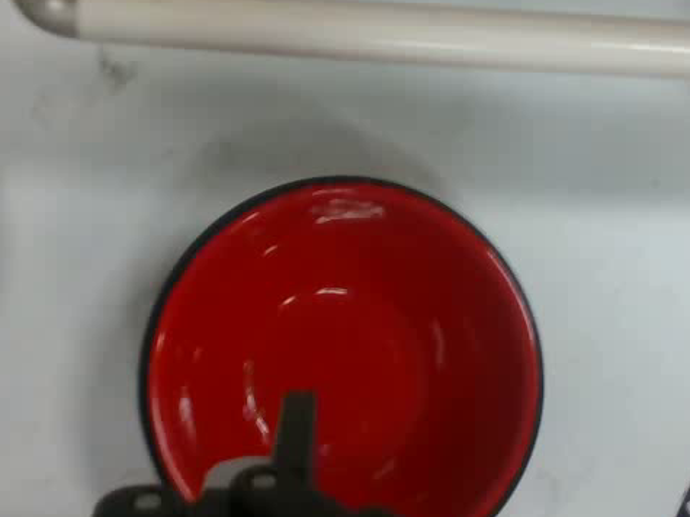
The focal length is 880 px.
Question: How far away from the viewer does the bowl at (346,344) sit? Reply in plain English.
Answer: Estimated at 39.2 centimeters.

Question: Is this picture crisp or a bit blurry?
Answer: A bit blurry

Question: please estimate depth for the spot at pixel (564,111)
Reply in plain English.
Answer: About 42.4 centimeters from the camera.

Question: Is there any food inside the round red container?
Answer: No

Question: Quick one: depth of the spot at pixel (379,50)? Reply in plain English.
Answer: It's 30.0 centimeters away.

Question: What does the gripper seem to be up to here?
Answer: It seems to be positioned over a red bowl, perhaps to pick it up or place something in it.

